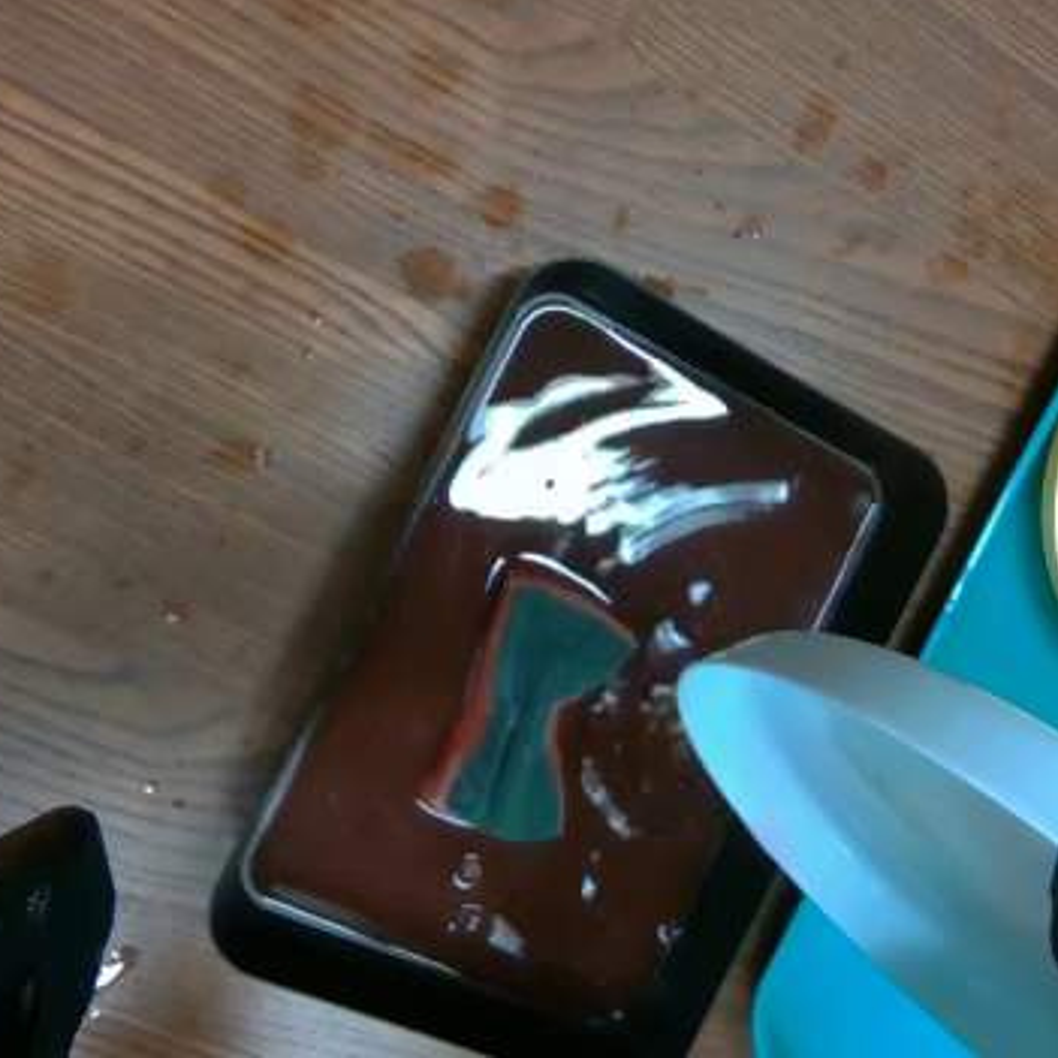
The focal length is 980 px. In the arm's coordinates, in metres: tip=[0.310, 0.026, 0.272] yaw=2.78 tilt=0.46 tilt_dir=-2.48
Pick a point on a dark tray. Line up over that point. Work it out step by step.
Dark tray: at (302, 957)
Spot straight below the gripper: (394, 559)
Offset right in the picture ~ -0.032 m
Offset up in the picture ~ -0.146 m
Picture right, in the arm's axes = (cos(yaw), sin(yaw)) = (cos(2.78), sin(2.78)) = (-0.935, 0.354)
Picture up, in the arm's axes = (-sin(yaw), cos(yaw)) = (-0.354, -0.935)
Move = offset right * picture right + offset up * picture up = -0.032 * (-0.935, 0.354) + (-0.146) * (-0.354, -0.935) = (0.082, 0.125) m
Goal = tip + move = (0.310, 0.026) + (0.082, 0.125) = (0.392, 0.151) m
Length of the move = sqrt(0.082**2 + 0.125**2) = 0.149 m
Already lined up (within 0.02 m)? 0.149 >= 0.02, so no
